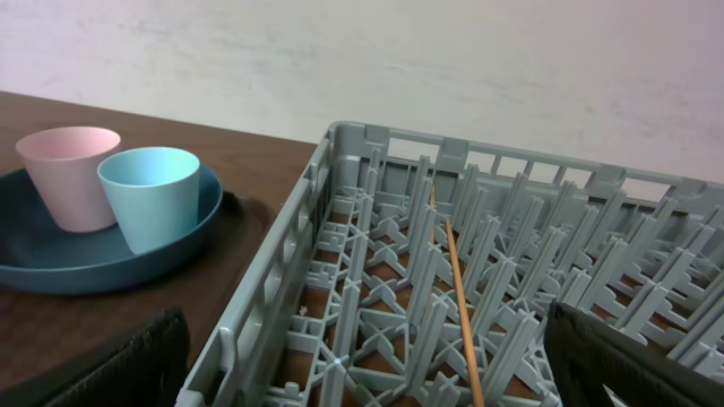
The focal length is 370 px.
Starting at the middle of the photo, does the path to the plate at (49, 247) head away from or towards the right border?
Away from.

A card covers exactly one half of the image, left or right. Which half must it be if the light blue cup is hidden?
Left.

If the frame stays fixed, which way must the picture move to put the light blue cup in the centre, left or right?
Right.

